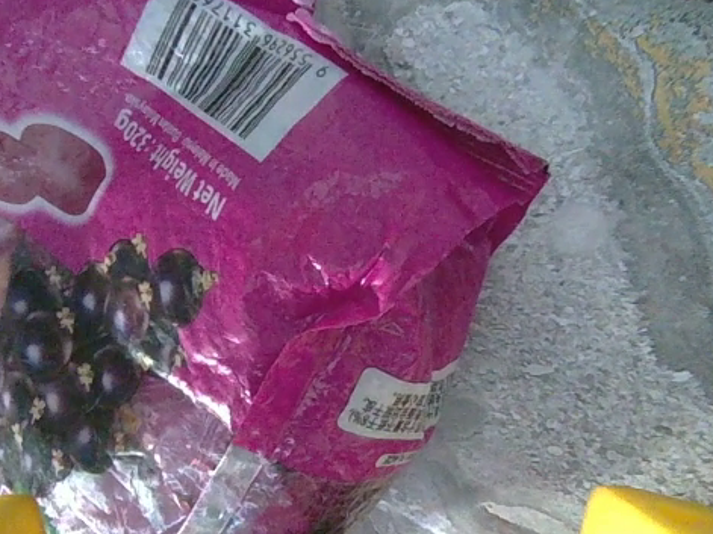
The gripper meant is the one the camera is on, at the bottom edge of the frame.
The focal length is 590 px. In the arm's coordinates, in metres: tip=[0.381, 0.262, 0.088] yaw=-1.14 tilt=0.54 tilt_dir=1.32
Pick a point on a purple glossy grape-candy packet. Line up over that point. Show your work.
Purple glossy grape-candy packet: pixel (186, 267)
Where the gripper would land: (355, 474)
Offset right in the picture ≈ -0.030 m
Offset up in the picture ≈ 0.039 m
Picture right, in the arm's axes = (cos(yaw), sin(yaw)) = (cos(-1.14), sin(-1.14)) = (0.418, -0.909)
Picture up, in the arm's axes = (-sin(yaw), cos(yaw)) = (0.909, 0.418)
Move = offset right × picture right + offset up × picture up = -0.030 × (0.418, -0.909) + 0.039 × (0.909, 0.418) = (0.023, 0.044) m
Goal = tip + move = (0.381, 0.262) + (0.023, 0.044) = (0.404, 0.306) m
Length of the move = √(0.023² + 0.044²) = 0.050 m
Already lined up (within 0.02 m)? 0.050 ≥ 0.02, so no
